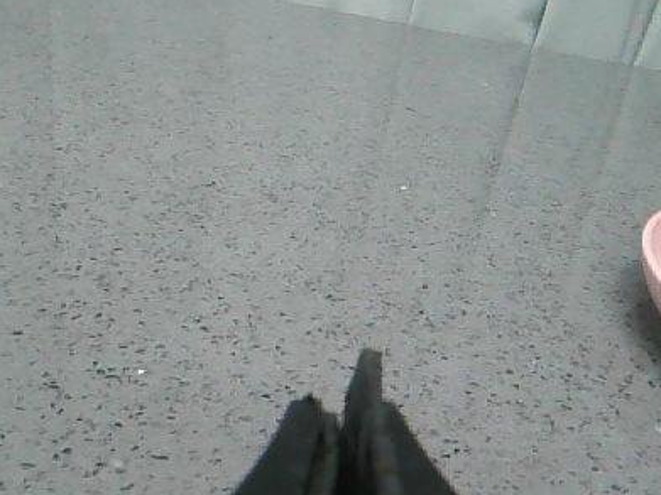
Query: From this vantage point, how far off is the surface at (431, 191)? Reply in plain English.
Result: Close to 40.1 cm.
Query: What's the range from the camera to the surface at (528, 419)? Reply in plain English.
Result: It's about 24.8 cm away.
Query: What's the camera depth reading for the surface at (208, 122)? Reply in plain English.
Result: 43.5 cm.
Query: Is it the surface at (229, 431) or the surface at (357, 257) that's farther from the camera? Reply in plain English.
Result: The surface at (357, 257) is further away.
